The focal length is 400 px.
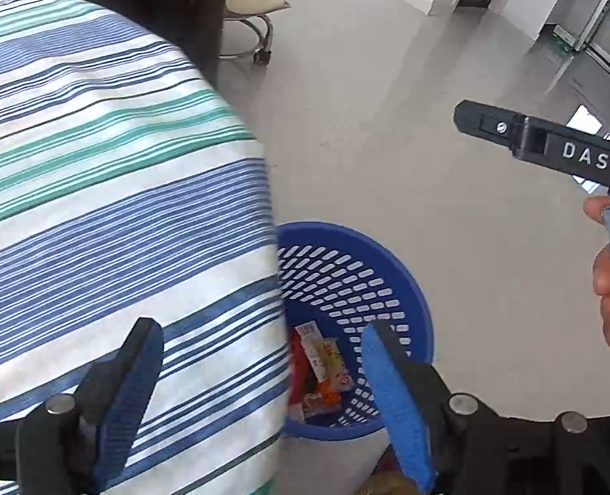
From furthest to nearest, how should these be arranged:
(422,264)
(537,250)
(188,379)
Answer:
(537,250) > (422,264) > (188,379)

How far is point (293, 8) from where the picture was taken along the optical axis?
129.6cm

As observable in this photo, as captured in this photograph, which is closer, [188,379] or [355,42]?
[188,379]

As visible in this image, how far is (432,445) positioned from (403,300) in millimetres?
454

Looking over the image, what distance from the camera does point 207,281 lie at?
165mm

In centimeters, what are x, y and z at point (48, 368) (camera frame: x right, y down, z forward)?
(-9.4, 4.8, 12.3)

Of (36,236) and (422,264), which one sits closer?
(36,236)

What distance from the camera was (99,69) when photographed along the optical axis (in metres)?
0.218

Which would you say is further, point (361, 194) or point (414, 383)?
point (361, 194)

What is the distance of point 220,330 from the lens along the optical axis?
0.510 ft

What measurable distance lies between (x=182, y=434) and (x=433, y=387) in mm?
91

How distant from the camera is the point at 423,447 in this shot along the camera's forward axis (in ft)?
0.242

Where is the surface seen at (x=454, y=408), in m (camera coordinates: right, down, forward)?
(0.033, 0.035, 0.078)

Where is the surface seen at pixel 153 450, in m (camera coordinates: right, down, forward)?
(-0.051, 0.073, 0.122)

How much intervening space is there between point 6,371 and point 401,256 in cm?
72.0

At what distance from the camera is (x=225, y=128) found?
0.219 m

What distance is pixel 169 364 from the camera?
142 millimetres

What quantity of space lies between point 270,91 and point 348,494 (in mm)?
880

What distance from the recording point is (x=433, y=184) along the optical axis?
3.033ft

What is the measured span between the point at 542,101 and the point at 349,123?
1.264 metres

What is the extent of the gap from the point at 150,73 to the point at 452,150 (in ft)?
3.164

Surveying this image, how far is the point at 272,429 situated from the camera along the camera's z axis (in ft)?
0.455

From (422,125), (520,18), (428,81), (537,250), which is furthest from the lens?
(520,18)
